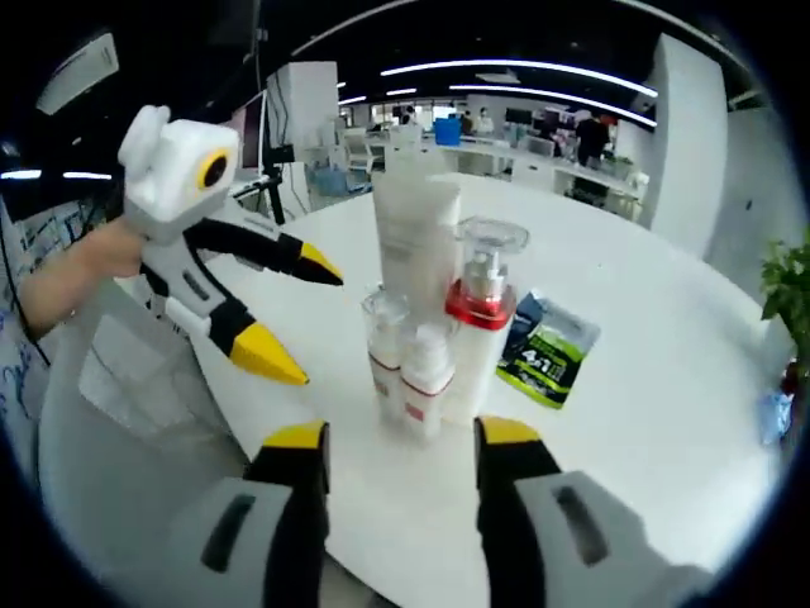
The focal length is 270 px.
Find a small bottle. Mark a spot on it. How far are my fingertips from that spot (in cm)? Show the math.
Where the fingertips would meet: at (424, 410), depth ≈ 12.8 cm
Small bottle: at (428, 370), depth ≈ 14.1 cm
Ahead = object depth - fingertip depth = 14.1 - 12.8 = 1.3 cm
Right of the fingertips ≈ 0.3 cm
Down from the fingertips ≈ -1.8 cm
Straight-line distance = sqrt(ahead^2 + right^2 + down^2) = sqrt(1.3^2 + 0.3^2 + (-1.8)^2) = 2.2 cm
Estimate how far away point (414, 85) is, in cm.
408.1
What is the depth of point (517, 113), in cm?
372.0
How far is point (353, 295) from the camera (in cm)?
36.7
